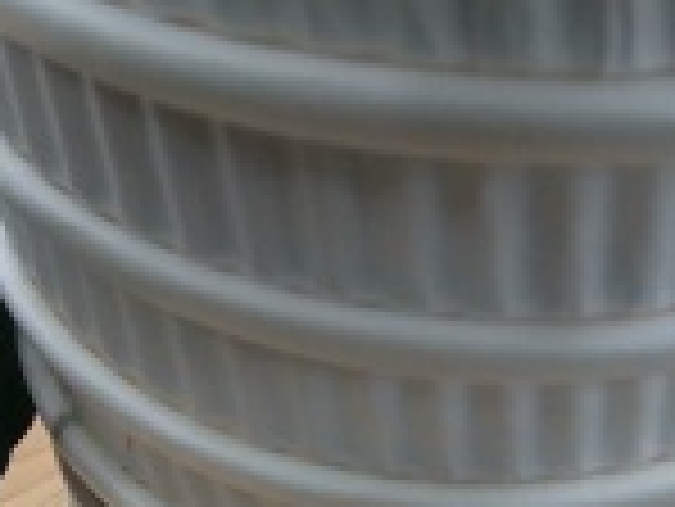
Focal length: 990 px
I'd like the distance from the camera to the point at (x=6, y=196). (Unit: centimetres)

5

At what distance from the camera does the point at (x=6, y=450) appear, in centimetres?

9

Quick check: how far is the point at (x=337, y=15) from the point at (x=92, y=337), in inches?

1

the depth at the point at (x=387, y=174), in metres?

0.04

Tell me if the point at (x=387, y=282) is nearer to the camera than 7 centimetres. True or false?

true

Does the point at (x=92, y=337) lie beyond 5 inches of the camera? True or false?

false

